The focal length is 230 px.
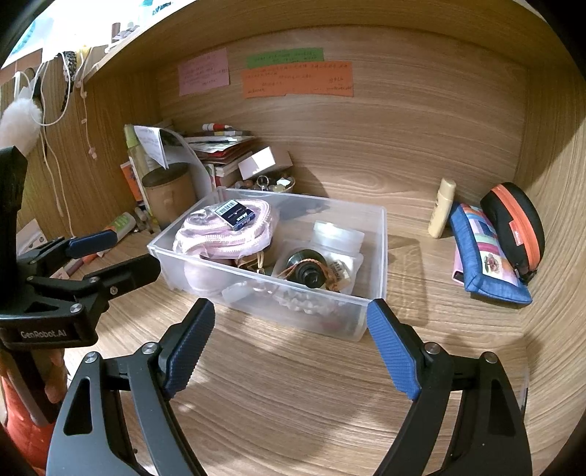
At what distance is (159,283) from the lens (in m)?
0.286

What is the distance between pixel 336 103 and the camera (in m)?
0.320

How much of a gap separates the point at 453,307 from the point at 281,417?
23.7cm

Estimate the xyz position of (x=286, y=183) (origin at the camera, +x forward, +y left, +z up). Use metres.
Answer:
(0.379, 0.005, 0.102)

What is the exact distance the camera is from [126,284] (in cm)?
10.3

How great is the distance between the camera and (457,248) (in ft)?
0.870

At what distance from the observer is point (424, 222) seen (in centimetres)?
37.0

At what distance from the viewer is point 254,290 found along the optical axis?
204mm

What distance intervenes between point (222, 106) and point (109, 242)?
1.183 ft

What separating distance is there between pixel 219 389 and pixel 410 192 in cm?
40.7

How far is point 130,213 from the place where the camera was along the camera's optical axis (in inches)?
17.26

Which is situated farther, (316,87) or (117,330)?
(316,87)

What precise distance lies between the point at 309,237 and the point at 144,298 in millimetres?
262

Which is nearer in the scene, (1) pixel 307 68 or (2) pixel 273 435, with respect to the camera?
(2) pixel 273 435

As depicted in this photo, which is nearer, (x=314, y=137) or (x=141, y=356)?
(x=141, y=356)

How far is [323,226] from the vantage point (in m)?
0.260

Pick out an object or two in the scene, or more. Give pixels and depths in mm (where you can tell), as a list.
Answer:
- dark green bottle [308,267]: 194 mm
- cream bottle [441,207]: 296 mm
- black-and-orange case [516,216]
- clear plastic bin [377,238]
- blue pouch [483,253]: 204 mm
- coiled pink rope [234,234]

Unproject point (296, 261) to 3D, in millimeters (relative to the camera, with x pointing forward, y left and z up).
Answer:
(206, -7, -17)
